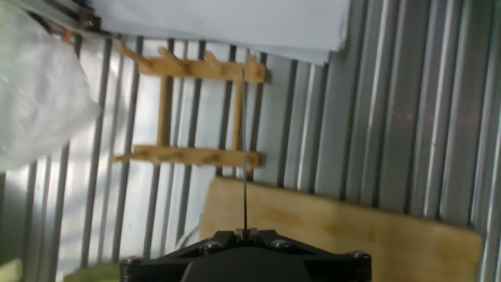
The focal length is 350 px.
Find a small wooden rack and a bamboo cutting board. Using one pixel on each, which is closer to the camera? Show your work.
Small wooden rack: pixel (166, 66), depth ≈ 40.0 cm
Bamboo cutting board: pixel (421, 250), depth ≈ 34.2 cm
Compare the depths: 34.2 < 40.0
Closer to the camera: bamboo cutting board
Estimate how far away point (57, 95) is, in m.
0.401
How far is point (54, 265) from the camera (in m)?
0.426
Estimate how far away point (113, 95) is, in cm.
42.6
